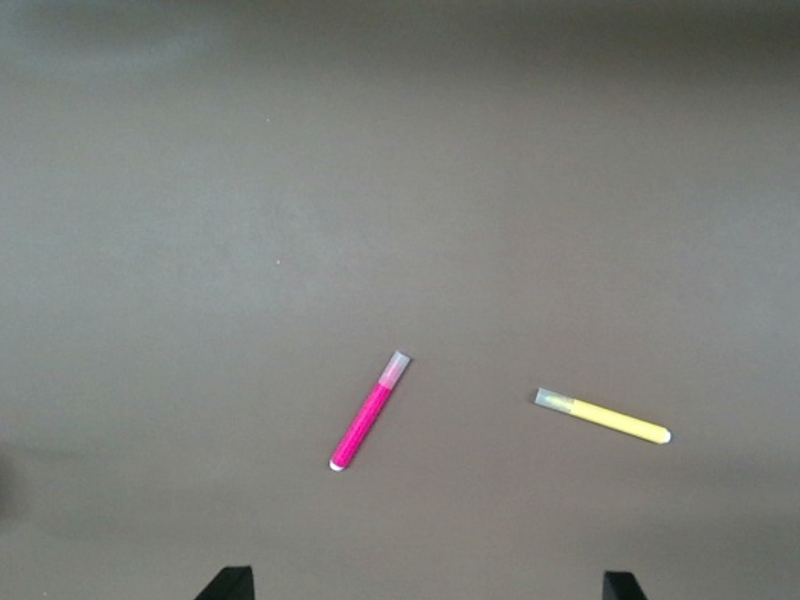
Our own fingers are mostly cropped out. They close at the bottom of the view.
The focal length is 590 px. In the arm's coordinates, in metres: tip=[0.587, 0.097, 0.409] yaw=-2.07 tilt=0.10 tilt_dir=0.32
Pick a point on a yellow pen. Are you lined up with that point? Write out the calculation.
Yellow pen: pixel (547, 397)
Spot straight below the gripper: (489, 408)
Error right in the image: about 0.056 m
Error up in the image: about 0.010 m
Image right, in the arm's axes = (cos(yaw), sin(yaw)) = (cos(-2.07), sin(-2.07)) = (-0.479, -0.878)
Image up, in the arm's axes = (-sin(yaw), cos(yaw)) = (0.878, -0.479)
Move = error right * image right + error up * image up = 0.056 * (-0.479, -0.878) + 0.010 * (0.878, -0.479) = (-0.018, -0.054) m
Goal = tip + move = (0.587, 0.097) + (-0.018, -0.054) = (0.569, 0.043) m
Distance to move = sqrt((-0.018)^2 + (-0.054)^2) = 0.057 m
Lined up (within 0.02 m)? 0.057 >= 0.02, so no
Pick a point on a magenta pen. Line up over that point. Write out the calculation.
Magenta pen: pixel (397, 365)
Spot straight below the gripper: (489, 408)
Error right in the image: about -0.087 m
Error up in the image: about 0.043 m
Image right, in the arm's axes = (cos(yaw), sin(yaw)) = (cos(-2.07), sin(-2.07)) = (-0.479, -0.878)
Image up, in the arm's axes = (-sin(yaw), cos(yaw)) = (0.878, -0.479)
Move = error right * image right + error up * image up = -0.087 * (-0.479, -0.878) + 0.043 * (0.878, -0.479) = (0.079, 0.056) m
Goal = tip + move = (0.587, 0.097) + (0.079, 0.056) = (0.666, 0.153) m
Distance to move = sqrt(0.079^2 + 0.056^2) = 0.097 m
Lined up to begin with (within 0.02 m)? 0.097 >= 0.02, so no
